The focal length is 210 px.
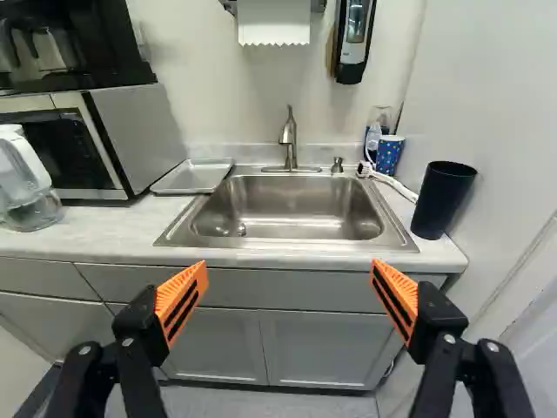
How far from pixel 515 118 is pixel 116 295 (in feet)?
3.273

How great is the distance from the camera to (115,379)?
0.107m

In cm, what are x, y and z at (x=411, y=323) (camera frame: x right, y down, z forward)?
(7.3, 6.2, 12.1)

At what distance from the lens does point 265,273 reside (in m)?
0.497

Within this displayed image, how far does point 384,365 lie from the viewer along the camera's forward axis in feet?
2.469

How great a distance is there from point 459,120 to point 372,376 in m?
0.912

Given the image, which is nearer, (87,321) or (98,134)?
(98,134)

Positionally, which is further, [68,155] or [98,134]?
[68,155]

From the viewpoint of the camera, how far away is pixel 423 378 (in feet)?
0.287

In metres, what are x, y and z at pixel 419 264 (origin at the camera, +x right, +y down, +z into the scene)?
(0.294, 0.104, 0.457)

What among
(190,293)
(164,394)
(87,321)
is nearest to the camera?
(190,293)

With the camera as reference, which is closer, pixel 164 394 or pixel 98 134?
pixel 98 134

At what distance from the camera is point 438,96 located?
22.56 inches

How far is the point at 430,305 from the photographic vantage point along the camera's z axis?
117 millimetres

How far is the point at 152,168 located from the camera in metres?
0.740

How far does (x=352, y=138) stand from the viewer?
3.005 ft

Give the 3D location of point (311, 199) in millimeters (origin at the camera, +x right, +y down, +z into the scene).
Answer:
(106, -74, 898)

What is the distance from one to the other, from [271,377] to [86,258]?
2.639 feet

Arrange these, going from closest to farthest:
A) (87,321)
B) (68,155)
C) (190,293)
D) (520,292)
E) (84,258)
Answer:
(190,293) → (520,292) → (84,258) → (68,155) → (87,321)

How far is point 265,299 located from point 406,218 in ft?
1.480

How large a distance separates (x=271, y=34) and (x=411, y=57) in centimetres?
51.0

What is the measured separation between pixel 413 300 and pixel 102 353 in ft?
0.566

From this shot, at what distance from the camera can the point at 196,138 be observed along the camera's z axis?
0.949 meters
